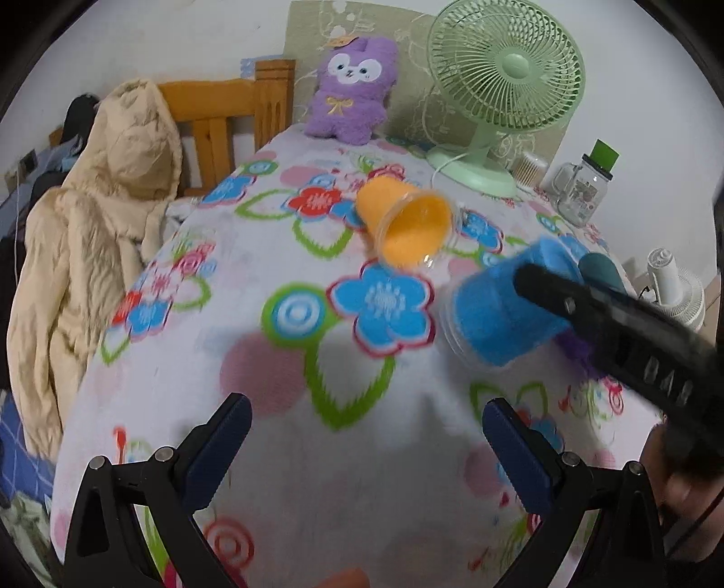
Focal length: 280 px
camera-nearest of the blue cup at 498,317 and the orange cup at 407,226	The blue cup
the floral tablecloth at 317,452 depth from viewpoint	14.1 centimeters
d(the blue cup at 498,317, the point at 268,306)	15.3 centimeters
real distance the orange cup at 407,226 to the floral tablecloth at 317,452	21.0 centimeters
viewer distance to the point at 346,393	16.5 centimeters
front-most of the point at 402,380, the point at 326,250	The point at 402,380
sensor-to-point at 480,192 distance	37.7 centimeters
